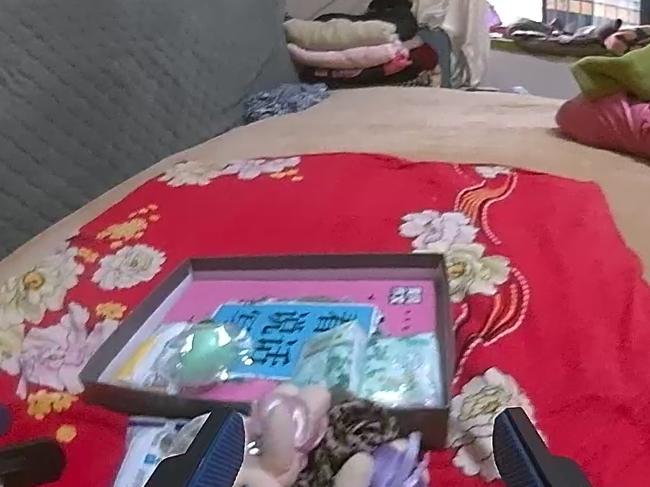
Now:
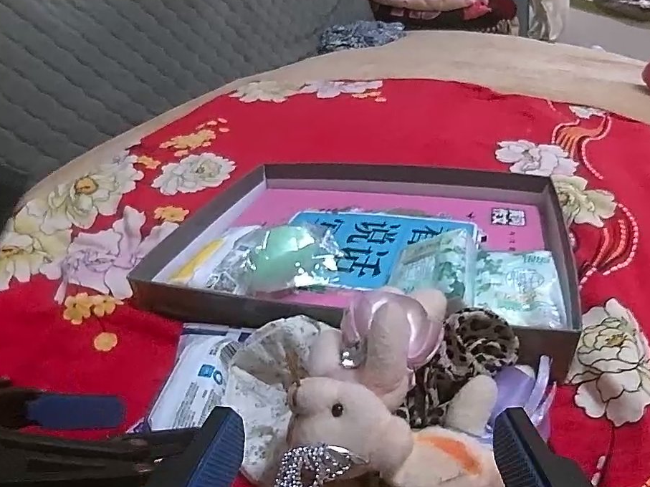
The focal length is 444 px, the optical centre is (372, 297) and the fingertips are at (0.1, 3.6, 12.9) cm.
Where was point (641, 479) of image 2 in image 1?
out of view
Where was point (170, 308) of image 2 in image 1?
[116, 402]
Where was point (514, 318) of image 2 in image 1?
[395, 399]
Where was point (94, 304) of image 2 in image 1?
[52, 400]
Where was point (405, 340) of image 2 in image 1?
[291, 434]
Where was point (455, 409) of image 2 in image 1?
[339, 481]
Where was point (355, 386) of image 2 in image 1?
[255, 471]
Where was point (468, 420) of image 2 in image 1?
out of view
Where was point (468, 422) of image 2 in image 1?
out of view
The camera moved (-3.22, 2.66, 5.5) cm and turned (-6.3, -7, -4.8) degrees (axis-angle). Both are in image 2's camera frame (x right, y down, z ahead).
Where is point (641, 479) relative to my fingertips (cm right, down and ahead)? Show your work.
In image 1: out of view, so can't triangulate
Depth ≈ 16.4 cm
Right of the camera ≈ 12.4 cm
Down from the camera ≈ 8.4 cm
From the fingertips = (right, down, depth) - fingertips = (12.4, 8.4, 16.4) - (0.1, 3.6, 12.9) = (12.3, 4.8, 3.5) cm
Is that point where the fingertips would close? no
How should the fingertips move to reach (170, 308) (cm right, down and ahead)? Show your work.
In image 1: (116, 402)
Lens distortion: too large to triangulate
Depth ≈ 28.4 cm
Right of the camera ≈ -14.0 cm
Down from the camera ≈ 0.7 cm
From the fingertips = (right, down, depth) - fingertips = (-14.0, 0.7, 28.4) - (0.1, 3.6, 12.9) = (-14.1, -2.9, 15.5) cm
Is that point where the fingertips would close? no
